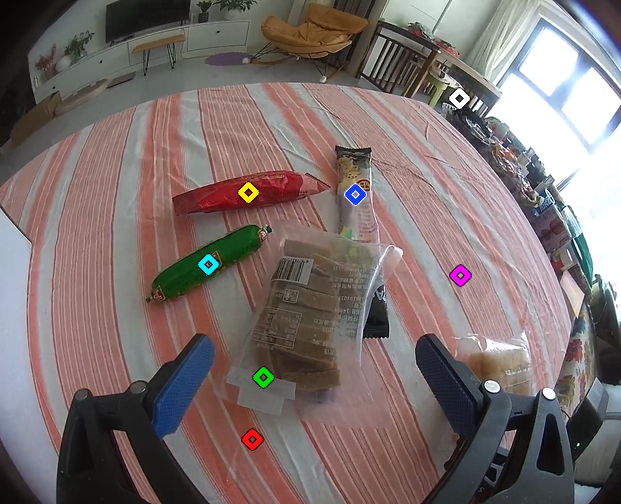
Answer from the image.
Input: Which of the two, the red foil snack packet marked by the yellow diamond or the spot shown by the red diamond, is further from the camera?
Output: the red foil snack packet marked by the yellow diamond
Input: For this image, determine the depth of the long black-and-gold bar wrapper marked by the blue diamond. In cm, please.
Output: 22.1 cm
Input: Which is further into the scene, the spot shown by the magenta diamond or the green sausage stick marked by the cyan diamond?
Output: the spot shown by the magenta diamond
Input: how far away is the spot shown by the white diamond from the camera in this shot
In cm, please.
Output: 193.3 cm
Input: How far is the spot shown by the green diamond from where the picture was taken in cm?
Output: 13.0 cm
